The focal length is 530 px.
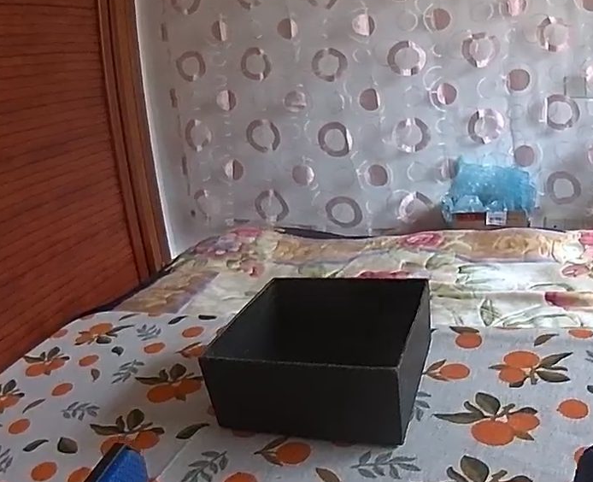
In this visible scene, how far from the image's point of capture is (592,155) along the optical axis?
1.860 meters

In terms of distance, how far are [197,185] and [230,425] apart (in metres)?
2.187

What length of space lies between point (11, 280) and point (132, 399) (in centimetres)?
81.1

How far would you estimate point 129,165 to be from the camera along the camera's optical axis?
4.745 feet

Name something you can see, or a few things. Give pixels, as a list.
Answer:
- black box (318, 360)

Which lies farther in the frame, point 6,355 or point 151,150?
point 151,150

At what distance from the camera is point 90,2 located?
4.114ft

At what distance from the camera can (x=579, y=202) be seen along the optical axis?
1.929 meters

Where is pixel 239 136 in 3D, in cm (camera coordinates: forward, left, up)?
(231.6, 25.8, 46.7)

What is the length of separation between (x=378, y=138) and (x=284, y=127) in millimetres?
406

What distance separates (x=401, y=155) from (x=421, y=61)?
404mm

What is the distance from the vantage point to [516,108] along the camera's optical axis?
6.406ft

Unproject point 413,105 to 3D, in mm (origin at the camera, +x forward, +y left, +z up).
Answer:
(2065, -461, 559)

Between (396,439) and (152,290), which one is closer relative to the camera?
(396,439)

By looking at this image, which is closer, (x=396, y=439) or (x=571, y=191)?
(x=396, y=439)

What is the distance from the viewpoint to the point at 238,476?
11.35 inches

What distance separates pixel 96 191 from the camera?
1.327 m

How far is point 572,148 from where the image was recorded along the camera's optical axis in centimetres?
189.4
